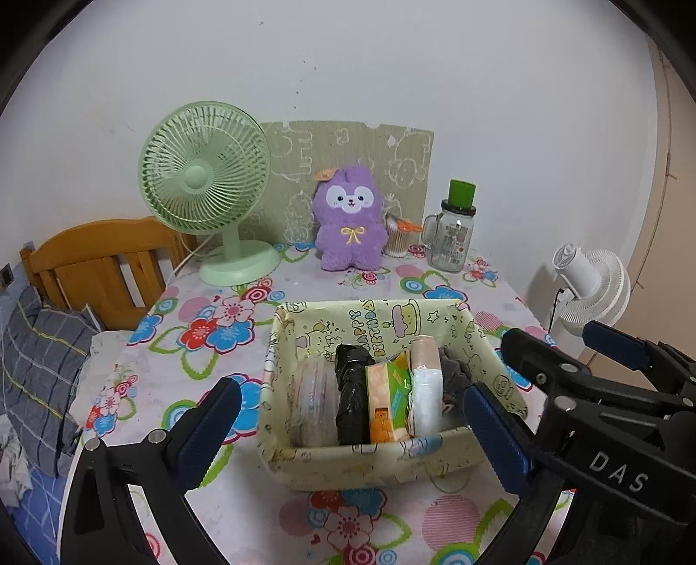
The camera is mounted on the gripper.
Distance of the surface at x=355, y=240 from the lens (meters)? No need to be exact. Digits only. 0.48
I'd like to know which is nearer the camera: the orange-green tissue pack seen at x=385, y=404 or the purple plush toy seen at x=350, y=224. orange-green tissue pack
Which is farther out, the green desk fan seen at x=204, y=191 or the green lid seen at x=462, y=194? green lid
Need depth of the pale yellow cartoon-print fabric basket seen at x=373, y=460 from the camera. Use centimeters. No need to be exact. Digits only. 14
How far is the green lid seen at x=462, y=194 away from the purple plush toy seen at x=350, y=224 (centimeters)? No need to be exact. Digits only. 22
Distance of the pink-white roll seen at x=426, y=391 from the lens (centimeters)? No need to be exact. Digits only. 20
